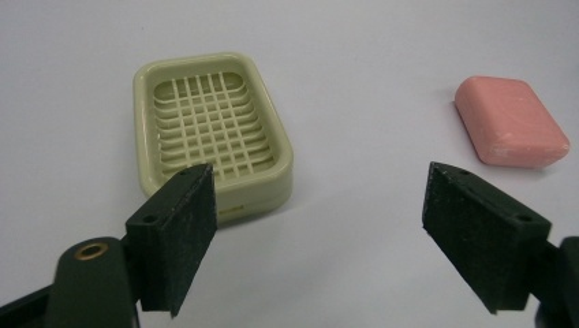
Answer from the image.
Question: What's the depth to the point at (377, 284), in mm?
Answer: ~162mm.

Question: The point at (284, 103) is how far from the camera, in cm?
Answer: ~24.3cm.

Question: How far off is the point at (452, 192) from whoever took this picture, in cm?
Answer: ~8.4cm.

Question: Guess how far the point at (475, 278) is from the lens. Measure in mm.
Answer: ~77mm.

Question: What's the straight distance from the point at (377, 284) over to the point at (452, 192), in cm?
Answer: ~9.7cm.

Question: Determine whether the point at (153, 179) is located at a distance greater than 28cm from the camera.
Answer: No.

